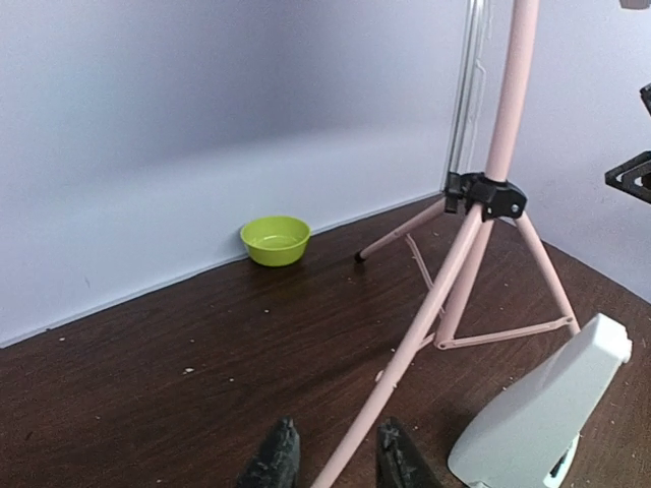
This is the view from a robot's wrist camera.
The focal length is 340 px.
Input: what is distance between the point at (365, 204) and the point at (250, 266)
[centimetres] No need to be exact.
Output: Around 31 centimetres.
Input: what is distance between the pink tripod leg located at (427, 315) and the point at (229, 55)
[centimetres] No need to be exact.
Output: Around 44 centimetres.
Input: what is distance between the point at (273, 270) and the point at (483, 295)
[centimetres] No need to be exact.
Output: Around 34 centimetres.
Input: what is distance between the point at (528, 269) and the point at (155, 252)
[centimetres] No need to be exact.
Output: Around 66 centimetres.
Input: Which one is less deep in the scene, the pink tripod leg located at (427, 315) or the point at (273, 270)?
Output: That's the pink tripod leg located at (427, 315).
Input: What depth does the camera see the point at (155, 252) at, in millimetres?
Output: Looks like 487 millimetres.
